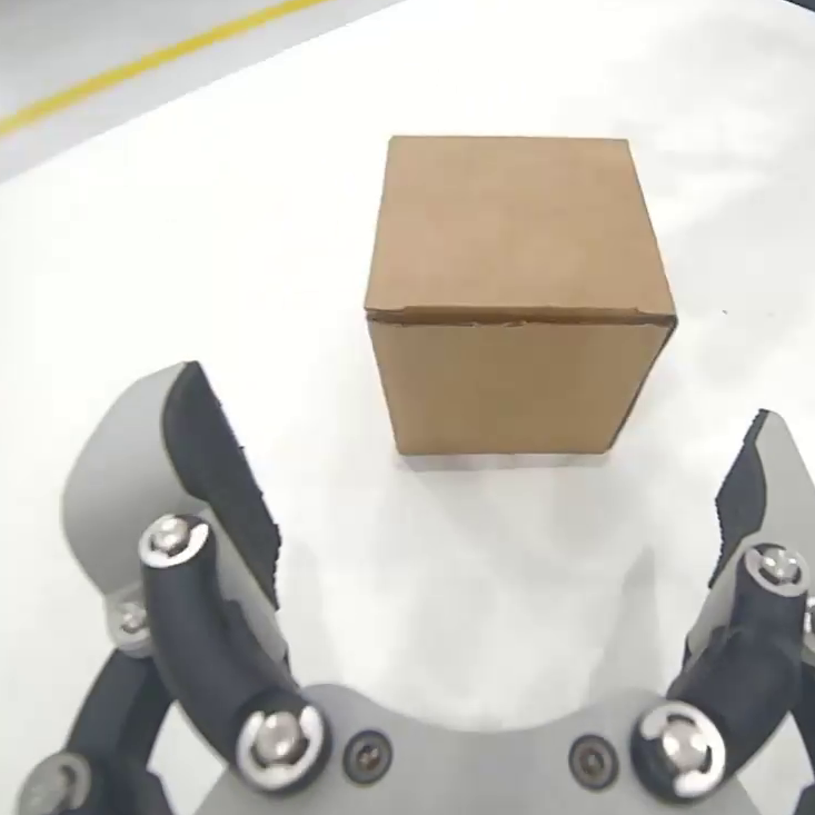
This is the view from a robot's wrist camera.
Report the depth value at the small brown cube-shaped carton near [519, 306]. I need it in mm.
I'd say 139 mm.
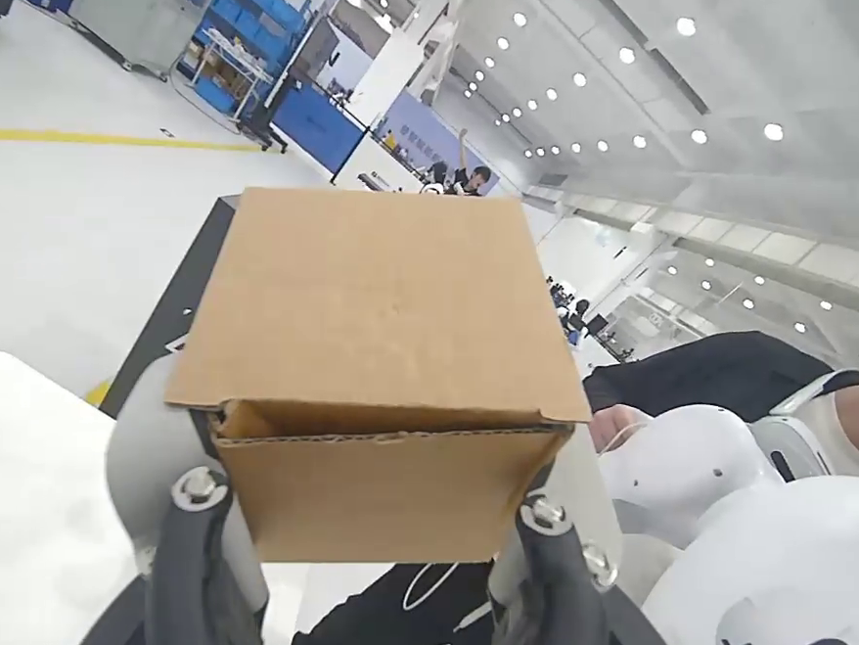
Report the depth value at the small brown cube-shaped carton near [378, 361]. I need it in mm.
I'd say 98 mm.
